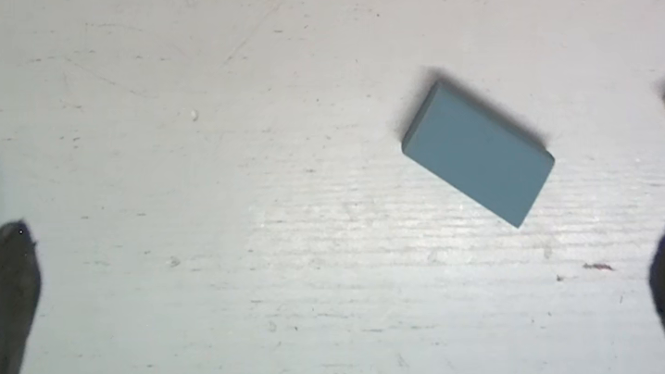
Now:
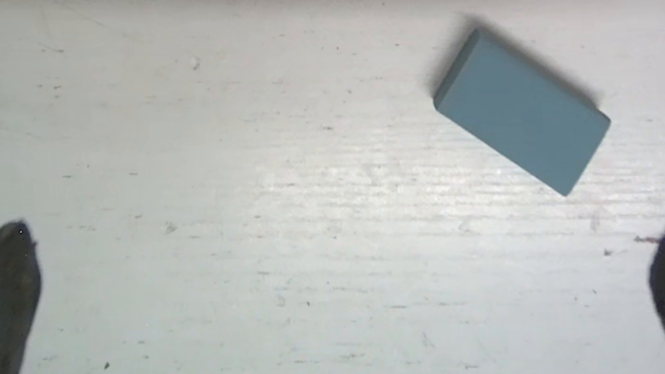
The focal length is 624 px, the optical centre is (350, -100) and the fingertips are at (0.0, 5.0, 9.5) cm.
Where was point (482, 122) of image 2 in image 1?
[443, 163]
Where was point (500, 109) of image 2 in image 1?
[459, 152]
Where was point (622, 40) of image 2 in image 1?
[565, 88]
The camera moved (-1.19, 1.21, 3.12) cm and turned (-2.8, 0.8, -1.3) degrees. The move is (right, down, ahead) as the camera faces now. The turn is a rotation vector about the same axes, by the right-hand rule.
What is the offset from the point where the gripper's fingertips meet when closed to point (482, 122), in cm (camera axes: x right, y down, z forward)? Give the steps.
Match in image 1: (443, 163)
Lens distortion: small
Without the rotation = (443, 163) rotated by (2.8, -0.8, 1.3) degrees = (427, 129)
Shift in x = 427 - 482 = -55 px
Pixels from centre = 427 - 350 = 77 px
Depth = (focal length × move right - pixels from centre × move ahead) / shift = (624 × (-1.19) - 77 × 3.12) / (-55) = (-742.56 - 240.24) / (-55) = -982.8 / (-55) = 17.9 cm
Right of the camera ≈ 3.8 cm
Down from the camera ≈ 6.0 cm
From the fingertips = (right, down, depth) - fingertips = (3.8, 6.0, 17.9) - (0.0, 5.0, 9.5) = (3.8, 1.0, 8.4) cm
Between the fingers? no
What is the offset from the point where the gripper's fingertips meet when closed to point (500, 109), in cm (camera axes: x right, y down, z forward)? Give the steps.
Match in image 1: (459, 152)
Lens distortion: small
Without the rotation = (459, 152) rotated by (2.8, -0.8, 1.3) degrees = (443, 119)
Shift in x = 443 - 500 = -57 px
Pixels from centre = 443 - 350 = 93 px
Depth = (focal length × move right - pixels from centre × move ahead) / shift = (624 × (-1.19) - 93 × 3.12) / (-57) = (-742.56 - 290.16) / (-57) = -1032.72 / (-57) = 18.1 cm
Right of the camera ≈ 4.4 cm
Down from the camera ≈ 5.7 cm
From the fingertips = (right, down, depth) - fingertips = (4.4, 5.7, 18.1) - (0.0, 5.0, 9.5) = (4.4, 0.7, 8.6) cm
Between the fingers? no
